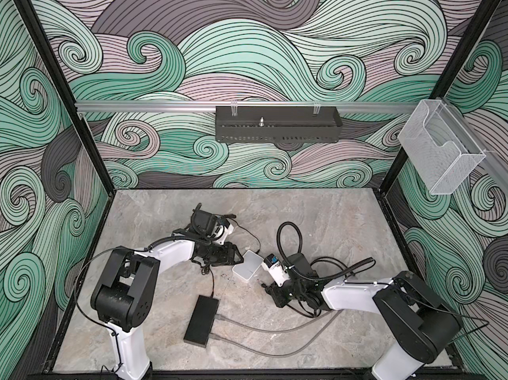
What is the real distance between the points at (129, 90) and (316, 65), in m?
0.611
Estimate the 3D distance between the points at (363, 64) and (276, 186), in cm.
56.3
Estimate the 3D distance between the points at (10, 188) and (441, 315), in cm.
97.2
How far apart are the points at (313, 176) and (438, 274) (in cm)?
57.6
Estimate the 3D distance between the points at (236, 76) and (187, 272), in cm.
66.7
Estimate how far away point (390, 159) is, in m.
1.180
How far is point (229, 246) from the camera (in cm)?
85.8
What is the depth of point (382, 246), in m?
1.071
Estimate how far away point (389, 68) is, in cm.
90.6
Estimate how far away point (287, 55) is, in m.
0.878
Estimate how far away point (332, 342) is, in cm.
84.1
